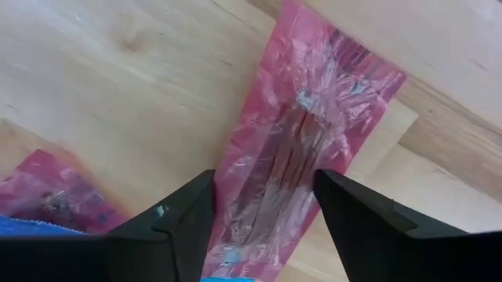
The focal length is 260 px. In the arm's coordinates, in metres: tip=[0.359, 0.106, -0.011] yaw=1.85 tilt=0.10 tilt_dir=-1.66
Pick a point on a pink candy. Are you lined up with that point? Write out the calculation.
Pink candy: pixel (302, 149)
Spot straight below the gripper: (273, 183)
Error right in the picture ≈ 0.010 m
Error up in the picture ≈ 0.017 m
Picture right, in the arm's axes = (cos(yaw), sin(yaw)) = (cos(1.85), sin(1.85)) = (-0.276, 0.961)
Picture up, in the arm's axes = (-sin(yaw), cos(yaw)) = (-0.961, -0.276)
Move = error right × picture right + error up × picture up = 0.010 × (-0.276, 0.961) + 0.017 × (-0.961, -0.276) = (-0.019, 0.005) m
Goal = tip + move = (0.359, 0.106) + (-0.019, 0.005) = (0.340, 0.111) m
Distance to move = √((-0.019)² + 0.005²) = 0.01965 m
Lined up (within 0.02 m)? 0.01965 < 0.02, so yes
